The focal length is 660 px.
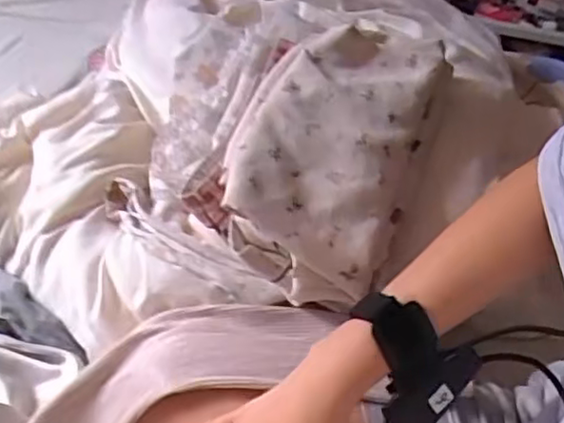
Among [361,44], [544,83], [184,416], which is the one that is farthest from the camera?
[544,83]

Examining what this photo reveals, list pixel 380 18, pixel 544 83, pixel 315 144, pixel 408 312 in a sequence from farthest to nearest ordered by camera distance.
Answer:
pixel 544 83
pixel 380 18
pixel 315 144
pixel 408 312

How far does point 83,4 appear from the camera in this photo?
4.138 feet

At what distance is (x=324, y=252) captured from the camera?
51.6 cm

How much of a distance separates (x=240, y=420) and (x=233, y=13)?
0.534 metres

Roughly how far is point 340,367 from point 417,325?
55mm

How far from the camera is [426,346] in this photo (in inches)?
16.14

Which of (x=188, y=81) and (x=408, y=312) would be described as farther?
(x=188, y=81)

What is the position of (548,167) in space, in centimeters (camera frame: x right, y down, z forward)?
(16.7, -2.8, 39.8)

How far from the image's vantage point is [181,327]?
540 mm

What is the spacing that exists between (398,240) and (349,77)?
0.535ft

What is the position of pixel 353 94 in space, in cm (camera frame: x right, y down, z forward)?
(6.6, -10.6, 59.8)

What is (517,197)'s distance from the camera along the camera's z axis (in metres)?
0.422

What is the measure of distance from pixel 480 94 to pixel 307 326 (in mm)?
346

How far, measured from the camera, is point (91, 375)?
54.8 centimetres

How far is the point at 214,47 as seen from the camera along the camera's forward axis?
2.418 ft

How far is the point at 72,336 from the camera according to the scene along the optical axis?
2.004 feet

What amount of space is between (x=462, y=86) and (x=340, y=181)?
0.233 meters

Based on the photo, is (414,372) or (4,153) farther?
(4,153)

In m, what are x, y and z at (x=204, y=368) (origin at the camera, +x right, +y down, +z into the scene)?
(-0.056, 0.117, 0.495)

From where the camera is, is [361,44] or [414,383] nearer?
[414,383]

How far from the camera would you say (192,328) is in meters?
0.536

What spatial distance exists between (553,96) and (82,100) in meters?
0.621
